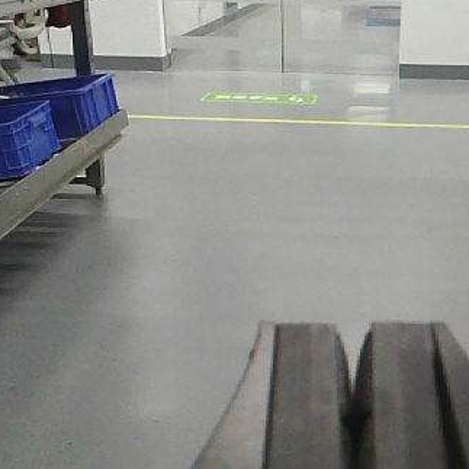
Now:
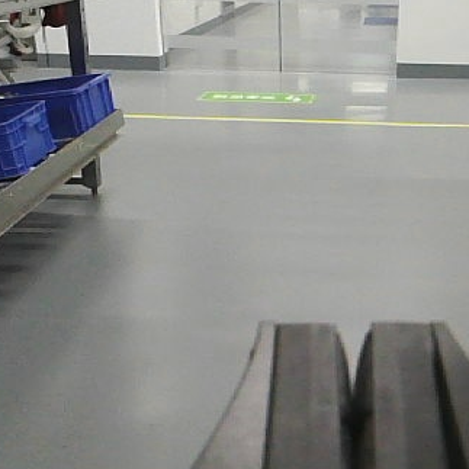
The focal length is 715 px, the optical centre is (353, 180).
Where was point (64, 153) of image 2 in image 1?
[69, 152]
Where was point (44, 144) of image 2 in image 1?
[49, 144]
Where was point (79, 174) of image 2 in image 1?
[83, 174]
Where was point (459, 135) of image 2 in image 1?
[461, 136]
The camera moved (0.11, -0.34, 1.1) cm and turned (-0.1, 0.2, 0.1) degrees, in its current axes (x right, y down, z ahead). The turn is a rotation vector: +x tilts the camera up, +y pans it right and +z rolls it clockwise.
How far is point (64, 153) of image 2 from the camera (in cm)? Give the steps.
Match in image 1: (69, 152)
Lens distortion: small
Corrected for the turn = (69, 152) rotated by (0.1, -0.2, -0.1) degrees = (66, 151)
Shift in x = 66 − 64 = 2 px, too small to triangulate
Depth by eye ≈ 225.9 cm
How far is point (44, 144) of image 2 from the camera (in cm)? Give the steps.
Match in image 1: (49, 144)
Lens distortion: small
Corrected for the turn = (49, 144) rotated by (0.1, -0.2, -0.1) degrees = (46, 143)
Shift in x = 46 − 44 = 2 px, too small to triangulate
Depth by eye ≈ 225.0 cm
